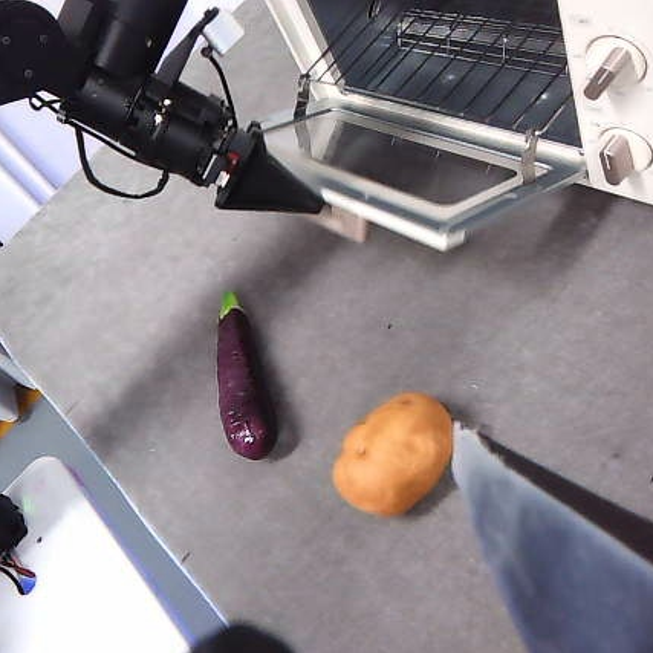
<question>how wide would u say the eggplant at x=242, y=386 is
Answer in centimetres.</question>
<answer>~4.0 centimetres</answer>
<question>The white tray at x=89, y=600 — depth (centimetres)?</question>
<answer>~55.9 centimetres</answer>
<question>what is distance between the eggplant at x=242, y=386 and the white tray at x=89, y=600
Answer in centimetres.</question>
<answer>~21.2 centimetres</answer>
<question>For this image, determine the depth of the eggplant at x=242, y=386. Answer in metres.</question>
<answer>~0.564 metres</answer>
